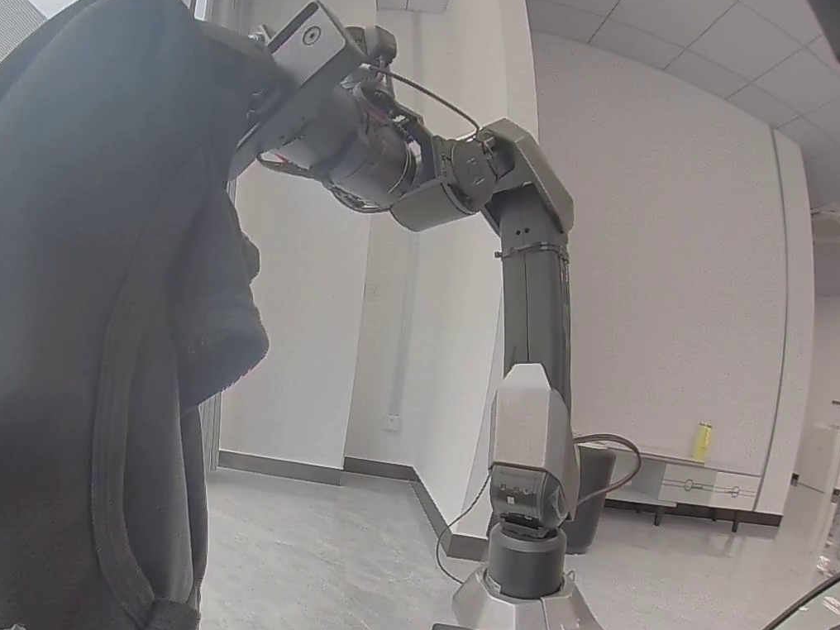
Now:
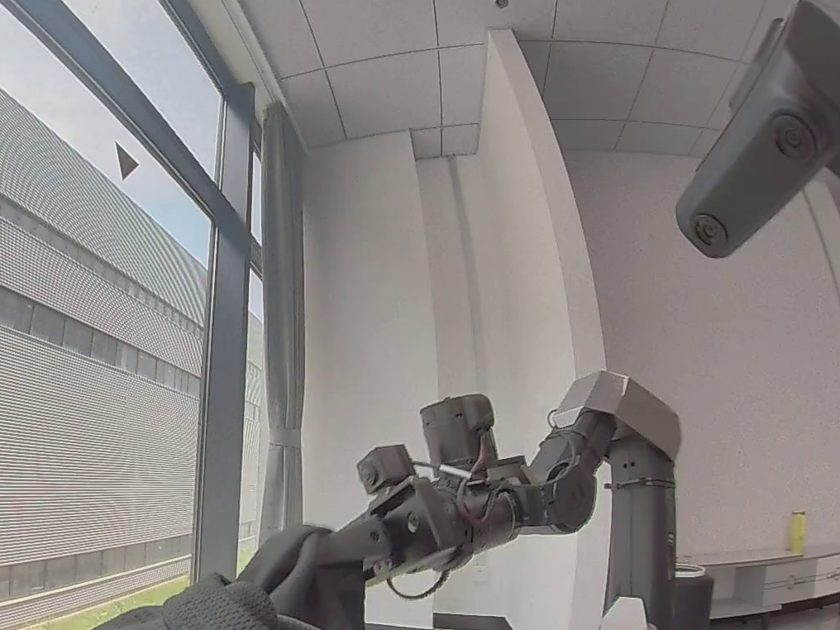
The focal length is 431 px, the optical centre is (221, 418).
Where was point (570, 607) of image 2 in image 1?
[475, 452]
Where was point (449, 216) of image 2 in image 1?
[404, 70]
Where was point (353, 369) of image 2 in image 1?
[284, 209]
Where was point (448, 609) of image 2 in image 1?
[359, 453]
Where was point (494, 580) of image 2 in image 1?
[404, 432]
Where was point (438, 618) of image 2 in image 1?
[349, 462]
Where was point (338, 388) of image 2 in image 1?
[267, 227]
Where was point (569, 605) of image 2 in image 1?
[473, 451]
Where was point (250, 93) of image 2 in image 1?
out of view
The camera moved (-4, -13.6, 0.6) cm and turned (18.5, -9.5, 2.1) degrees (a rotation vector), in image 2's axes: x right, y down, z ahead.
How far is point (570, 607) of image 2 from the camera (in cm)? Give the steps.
Match in image 1: (475, 452)
Lens distortion: too large to triangulate
Depth by eye ~ 113.3 cm
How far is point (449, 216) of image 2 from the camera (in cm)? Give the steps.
Match in image 1: (404, 70)
Lens distortion: too large to triangulate
Depth by eye ~ 235.4 cm
